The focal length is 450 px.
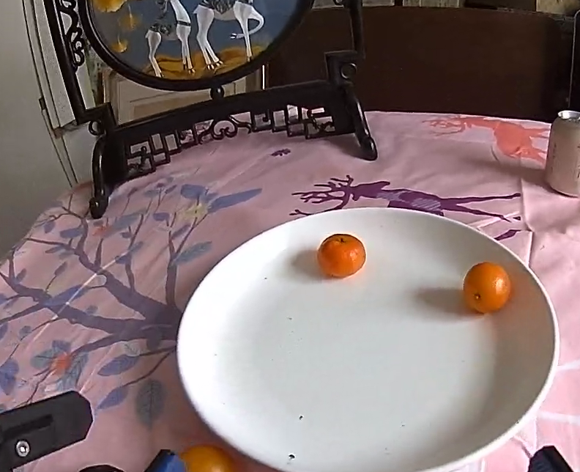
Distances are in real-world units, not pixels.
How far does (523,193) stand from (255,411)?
0.37 meters

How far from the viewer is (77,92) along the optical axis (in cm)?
56.6

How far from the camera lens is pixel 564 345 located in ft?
0.89

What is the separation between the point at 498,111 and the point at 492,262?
0.95m

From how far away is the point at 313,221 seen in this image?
0.40 metres

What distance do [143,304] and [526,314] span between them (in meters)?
0.32

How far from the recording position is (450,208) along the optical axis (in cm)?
43.6

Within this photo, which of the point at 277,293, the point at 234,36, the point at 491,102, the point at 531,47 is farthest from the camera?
the point at 491,102

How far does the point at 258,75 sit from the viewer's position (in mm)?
1287

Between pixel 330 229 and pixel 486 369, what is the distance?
0.604 feet

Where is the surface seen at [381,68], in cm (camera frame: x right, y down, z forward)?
(23.5, -47.8, 119.1)

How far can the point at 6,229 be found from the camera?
4.140 feet

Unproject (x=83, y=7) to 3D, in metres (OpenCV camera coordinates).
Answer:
(-0.278, -0.310, 0.495)

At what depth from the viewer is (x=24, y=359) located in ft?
1.19

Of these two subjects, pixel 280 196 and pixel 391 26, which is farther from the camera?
pixel 391 26

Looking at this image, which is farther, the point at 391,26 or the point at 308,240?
the point at 391,26

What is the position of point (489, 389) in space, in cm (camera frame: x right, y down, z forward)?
(12.3, 9.2, 24.7)

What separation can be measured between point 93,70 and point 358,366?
1.62m

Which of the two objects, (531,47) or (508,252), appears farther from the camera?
(531,47)

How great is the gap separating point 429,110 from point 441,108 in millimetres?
35

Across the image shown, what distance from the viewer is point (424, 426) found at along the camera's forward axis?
0.24m

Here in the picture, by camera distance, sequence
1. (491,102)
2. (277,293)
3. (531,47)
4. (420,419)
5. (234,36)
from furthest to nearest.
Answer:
(491,102)
(531,47)
(234,36)
(277,293)
(420,419)

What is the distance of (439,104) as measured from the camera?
1.17 meters
